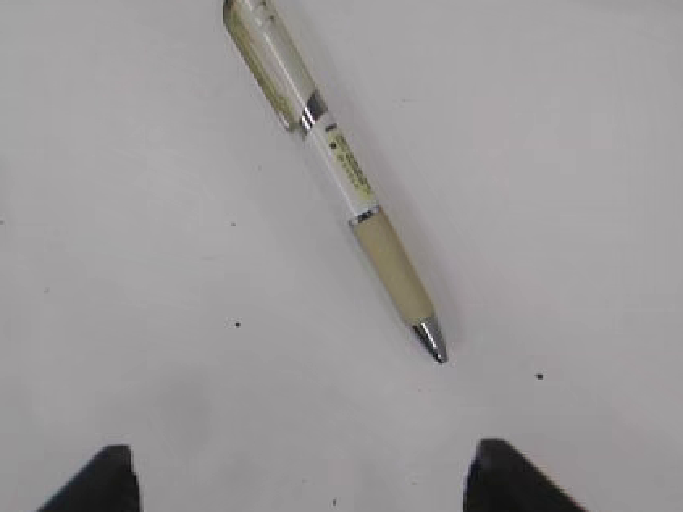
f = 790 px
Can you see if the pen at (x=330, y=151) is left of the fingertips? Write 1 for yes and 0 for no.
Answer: 0
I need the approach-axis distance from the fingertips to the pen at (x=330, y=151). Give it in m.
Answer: 0.143 metres
